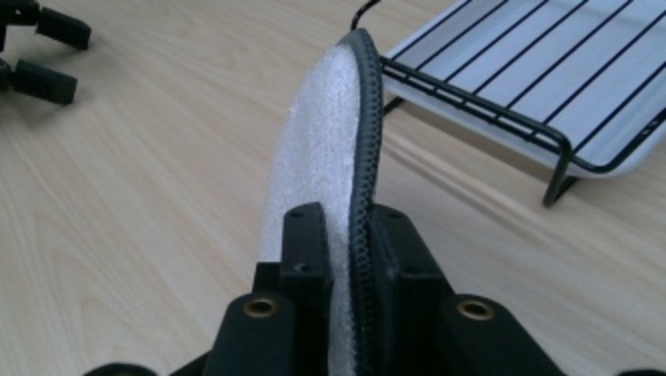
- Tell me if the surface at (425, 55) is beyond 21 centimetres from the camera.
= yes
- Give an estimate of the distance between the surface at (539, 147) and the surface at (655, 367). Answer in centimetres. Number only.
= 9.3
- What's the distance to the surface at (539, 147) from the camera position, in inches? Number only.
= 7.8
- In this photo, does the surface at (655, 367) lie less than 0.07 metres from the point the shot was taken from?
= no
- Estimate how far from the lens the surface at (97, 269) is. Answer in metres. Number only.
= 0.226
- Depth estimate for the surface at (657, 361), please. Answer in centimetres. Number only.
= 16.3
